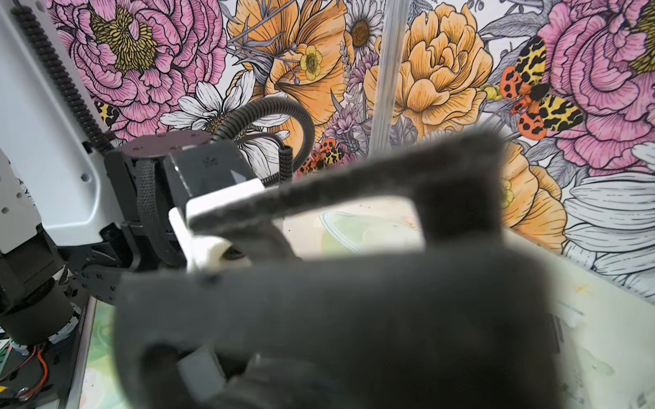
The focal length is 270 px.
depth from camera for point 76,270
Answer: 19.9cm from the camera.
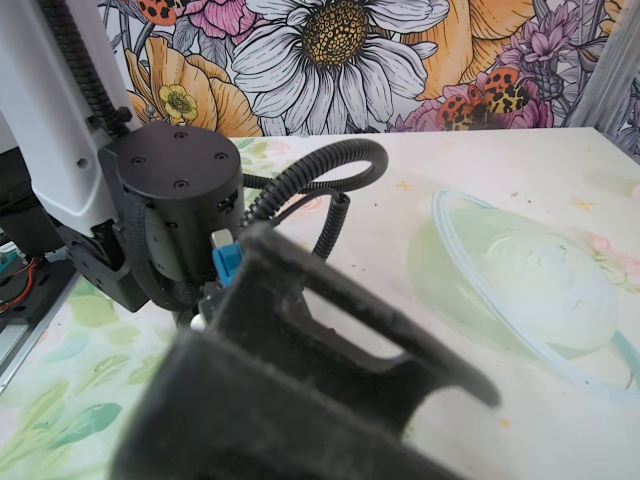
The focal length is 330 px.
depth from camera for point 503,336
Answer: 28.4cm from the camera.
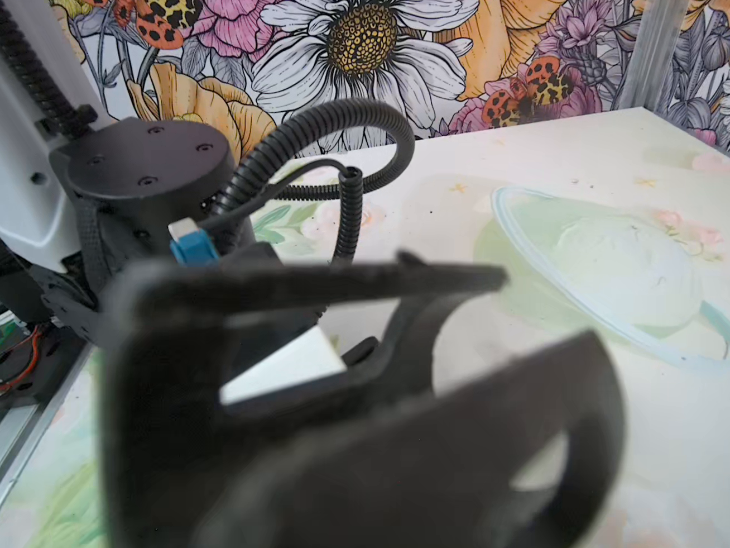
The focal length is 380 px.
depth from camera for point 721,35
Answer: 42.8cm from the camera.
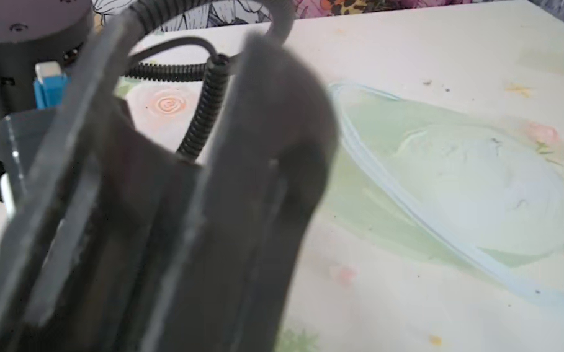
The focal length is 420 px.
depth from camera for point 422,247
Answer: 34.0cm from the camera.
